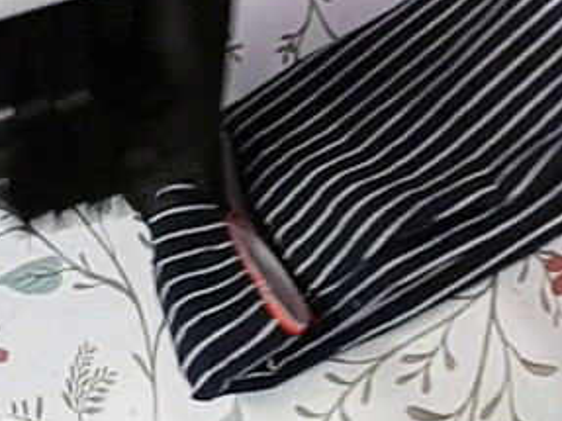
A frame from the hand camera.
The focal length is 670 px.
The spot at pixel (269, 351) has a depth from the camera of 7.1 inches.
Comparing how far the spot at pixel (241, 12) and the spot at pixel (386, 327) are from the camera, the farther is the spot at pixel (241, 12).
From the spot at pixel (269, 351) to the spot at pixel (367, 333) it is 1.1 inches.
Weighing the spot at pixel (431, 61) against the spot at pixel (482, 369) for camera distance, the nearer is the spot at pixel (482, 369).
